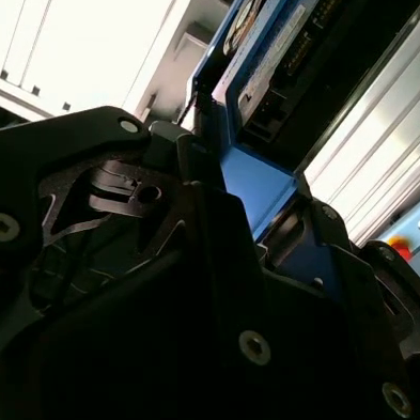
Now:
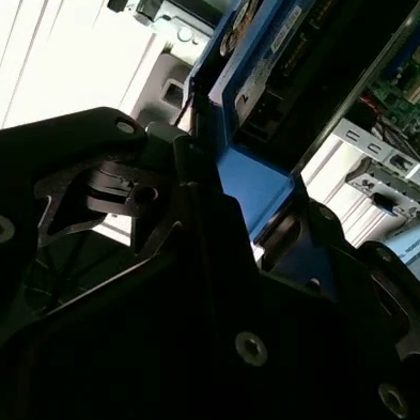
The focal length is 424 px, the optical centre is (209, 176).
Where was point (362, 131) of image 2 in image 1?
out of view
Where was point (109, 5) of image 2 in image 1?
out of view
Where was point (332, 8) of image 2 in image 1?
moved
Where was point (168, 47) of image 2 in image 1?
out of view
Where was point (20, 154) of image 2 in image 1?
on the gripper
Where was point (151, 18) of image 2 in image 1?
out of view
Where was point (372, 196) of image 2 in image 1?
out of view
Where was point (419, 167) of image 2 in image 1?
out of view
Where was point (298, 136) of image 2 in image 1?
moved
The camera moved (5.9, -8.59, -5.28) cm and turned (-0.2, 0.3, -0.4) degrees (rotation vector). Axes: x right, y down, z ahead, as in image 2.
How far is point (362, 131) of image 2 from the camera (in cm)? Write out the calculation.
Same point in image 1: out of view, so can't triangulate
Depth ≈ 33.3 cm
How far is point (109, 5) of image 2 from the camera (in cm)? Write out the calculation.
Same point in image 1: out of view, so can't triangulate
Depth ≈ 29.0 cm
